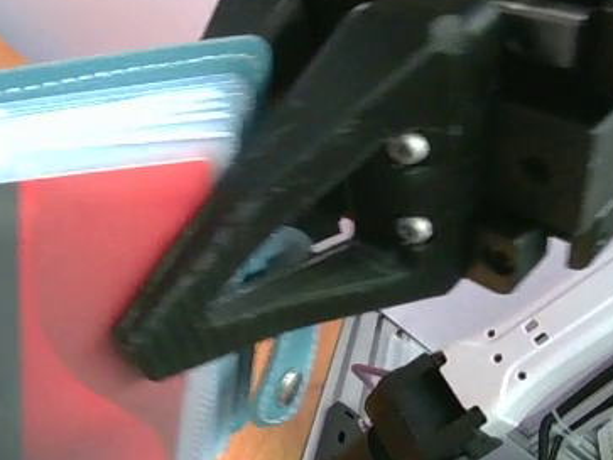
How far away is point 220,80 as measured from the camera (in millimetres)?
120

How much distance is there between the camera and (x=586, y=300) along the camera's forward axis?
43.5cm

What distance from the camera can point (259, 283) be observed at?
0.133 meters

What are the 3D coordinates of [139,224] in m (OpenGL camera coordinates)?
(-0.028, 0.001, -0.110)

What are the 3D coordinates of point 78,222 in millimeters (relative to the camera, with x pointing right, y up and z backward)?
(-36, 1, -102)

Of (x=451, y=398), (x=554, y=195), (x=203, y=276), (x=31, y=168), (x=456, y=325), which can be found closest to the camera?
(x=31, y=168)

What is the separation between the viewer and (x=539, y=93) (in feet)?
0.424

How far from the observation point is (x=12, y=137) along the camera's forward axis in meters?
0.093

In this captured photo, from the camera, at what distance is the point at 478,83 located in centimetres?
12.5

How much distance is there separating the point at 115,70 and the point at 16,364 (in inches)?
1.97

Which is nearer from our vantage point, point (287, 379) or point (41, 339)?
point (41, 339)

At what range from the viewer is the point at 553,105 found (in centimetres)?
12.7

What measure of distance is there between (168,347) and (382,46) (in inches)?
2.58

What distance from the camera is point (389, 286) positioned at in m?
0.143

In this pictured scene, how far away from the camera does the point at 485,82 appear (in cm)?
12.7

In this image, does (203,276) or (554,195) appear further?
(554,195)

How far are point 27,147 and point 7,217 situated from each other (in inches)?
0.41

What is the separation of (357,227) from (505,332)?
33.4cm

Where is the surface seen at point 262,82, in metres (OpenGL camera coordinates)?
(-0.009, 0.028, -0.129)

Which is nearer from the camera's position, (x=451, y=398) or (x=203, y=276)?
(x=203, y=276)

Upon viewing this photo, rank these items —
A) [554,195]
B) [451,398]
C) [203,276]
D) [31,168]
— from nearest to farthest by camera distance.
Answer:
[31,168] < [203,276] < [554,195] < [451,398]

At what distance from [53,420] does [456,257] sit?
3.56 inches

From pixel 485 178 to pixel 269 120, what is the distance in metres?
0.050
